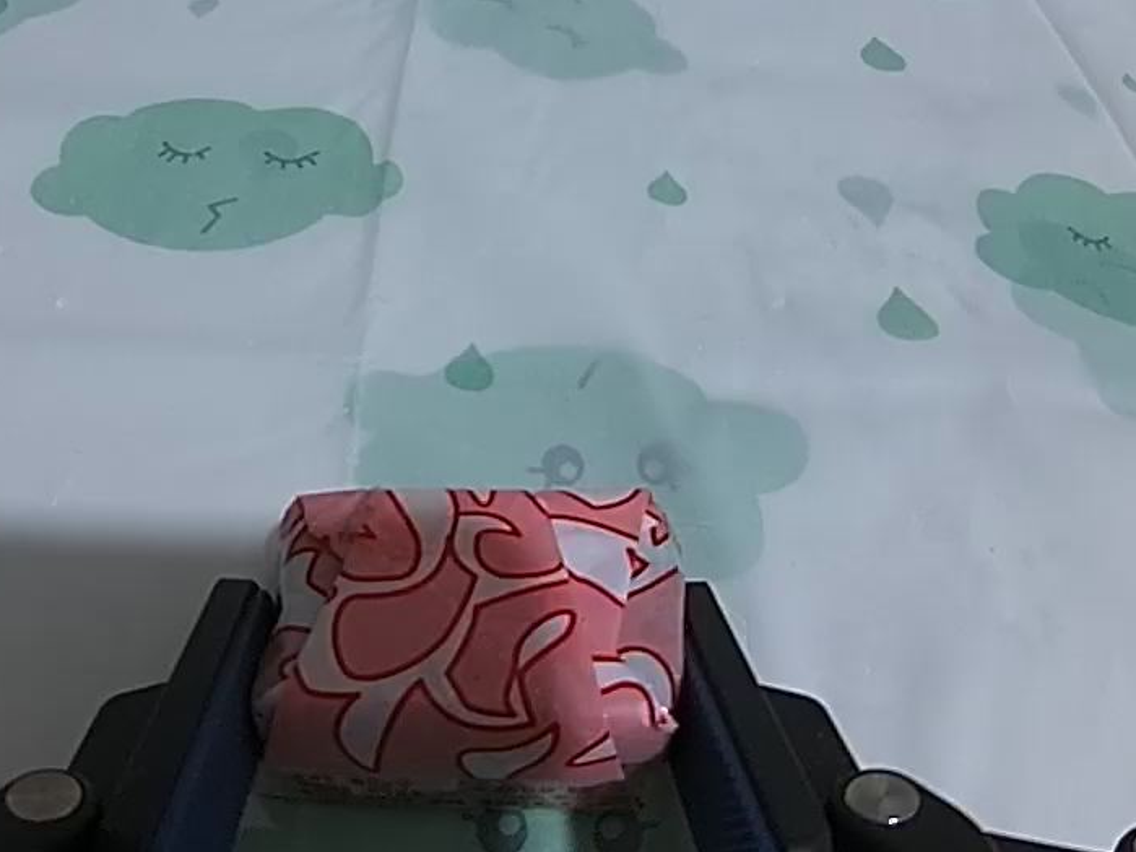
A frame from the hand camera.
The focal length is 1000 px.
[request] To get to the worktop at 473,114, which way along the depth axis does the pink packet at 473,633 move, closer to the camera or farther from it?
[reply] farther
[request] For the worktop at 473,114 to reach the pink packet at 473,633, which vertical direction in the image does it need to move?
[reply] down
[request] Is the pink packet at 473,633 too big across to fit between gripper fingers set to 60mm?
[reply] No.
